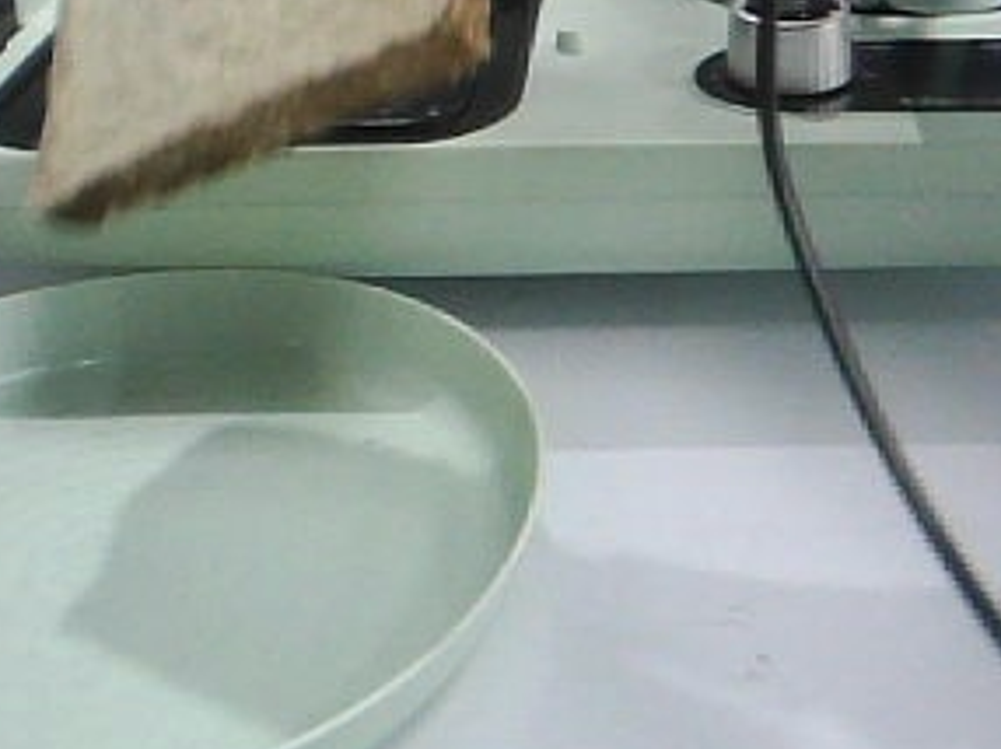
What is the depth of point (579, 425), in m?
0.423
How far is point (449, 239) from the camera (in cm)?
43.0
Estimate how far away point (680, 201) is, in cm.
42.8
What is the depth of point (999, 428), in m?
0.417
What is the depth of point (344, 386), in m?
0.422
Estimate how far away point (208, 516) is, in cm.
37.4
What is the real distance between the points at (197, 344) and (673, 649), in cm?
15.9
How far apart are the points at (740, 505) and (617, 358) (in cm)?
7.1
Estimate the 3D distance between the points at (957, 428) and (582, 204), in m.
0.107
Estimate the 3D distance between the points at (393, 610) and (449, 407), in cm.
6.8
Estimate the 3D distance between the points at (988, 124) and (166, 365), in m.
0.215
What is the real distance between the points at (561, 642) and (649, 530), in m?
0.041
